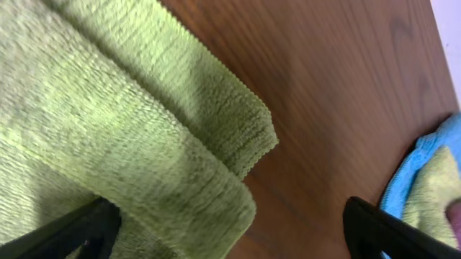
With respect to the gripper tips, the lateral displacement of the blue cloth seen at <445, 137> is twenty-six centimetres to the right.
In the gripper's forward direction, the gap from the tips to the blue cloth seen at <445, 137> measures eighteen centimetres.
